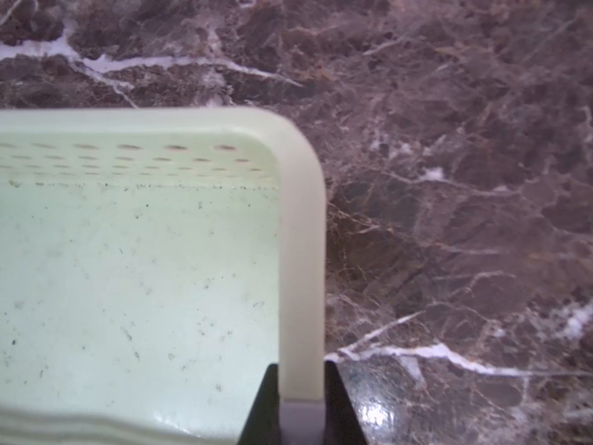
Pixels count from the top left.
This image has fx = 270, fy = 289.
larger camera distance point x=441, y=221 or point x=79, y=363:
point x=79, y=363
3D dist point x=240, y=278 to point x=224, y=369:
2.0 inches
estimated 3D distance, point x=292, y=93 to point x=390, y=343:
5.3 inches
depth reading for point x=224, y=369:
6.0 inches
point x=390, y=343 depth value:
5.6 inches
